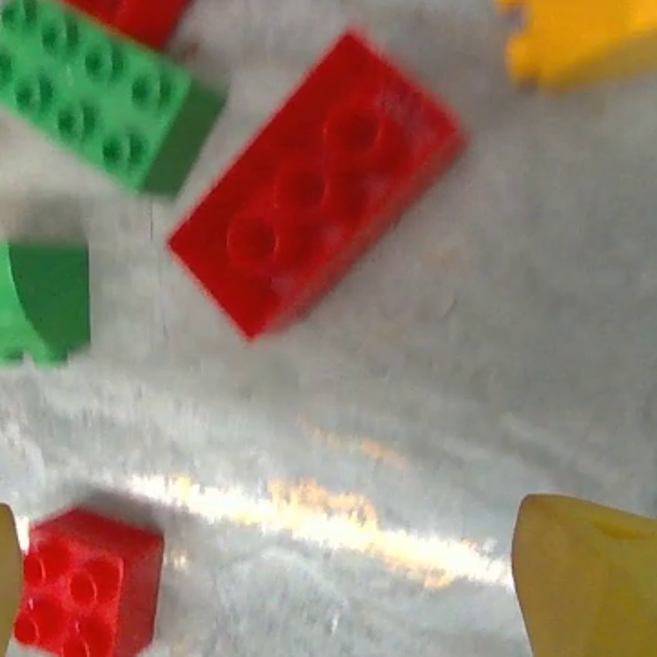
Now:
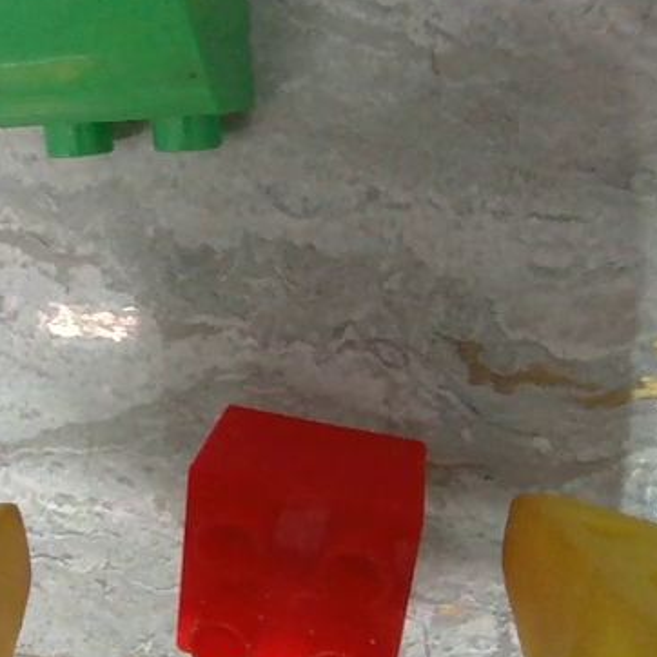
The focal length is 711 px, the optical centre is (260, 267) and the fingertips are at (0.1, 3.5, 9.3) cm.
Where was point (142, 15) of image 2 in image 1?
[8, 308]
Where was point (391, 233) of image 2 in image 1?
[147, 414]
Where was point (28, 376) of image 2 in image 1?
out of view
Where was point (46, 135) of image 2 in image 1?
out of view
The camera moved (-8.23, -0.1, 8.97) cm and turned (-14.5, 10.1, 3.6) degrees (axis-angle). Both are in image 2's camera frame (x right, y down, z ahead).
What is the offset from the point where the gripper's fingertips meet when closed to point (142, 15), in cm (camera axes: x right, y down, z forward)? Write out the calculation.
In image 1: (8, 308)
Lens distortion: small
Without the rotation = (8, 308) rotated by (14.5, -10.1, -3.6) degrees = (-152, 143)
Parallax in x = -152 - 142 = -294 px
Pixels from centre = -152 - 260 = -412 px
Depth = (focal length * move right - pixels from centre * move ahead) / parallax = (711 * (-8.23) - (-412) * 8.97) / (-294) = (-5851.53 - (-3695.64)) / (-294) = -2155.89 / (-294) = 7.3 cm
Right of the camera = (x - centre x) * depth / focal length = (142 - 260) * 7.3 / 711 = -1.2 cm
Down from the camera = (y - centre y) * depth / focal length = (15 - 267) * 7.3 / 711 = -2.6 cm
Offset = (right, down, depth) - fingertips = (-1.2, -2.6, 7.3) - (0.1, 3.5, 9.3) = (-1.3, -6.1, -2.0) cm
Between the fingers? no
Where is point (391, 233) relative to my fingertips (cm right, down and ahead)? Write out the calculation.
In image 1: (147, 414)
Lens distortion: small
Without the rotation = (147, 414) rotated by (14.5, -10.1, -3.6) degrees = (21, 245)
Parallax in x = 21 - 391 = -370 px
Pixels from centre = 21 - 260 = -239 px
Depth = (focal length * move right - pixels from centre * move ahead) / parallax = (711 * (-8.23) - (-239) * 8.97) / (-370) = (-5851.53 - (-2143.83)) / (-370) = -3707.7 / (-370) = 10.0 cm
Right of the camera = (x - centre x) * depth / focal length = (391 - 260) * 10.0 / 711 = 1.8 cm
Down from the camera = (y - centre y) * depth / focal length = (233 - 267) * 10.0 / 711 = -0.5 cm
Offset = (right, down, depth) - fingertips = (1.8, -0.5, 10.0) - (0.1, 3.5, 9.3) = (1.7, -4.0, 0.7) cm
Between the fingers? no
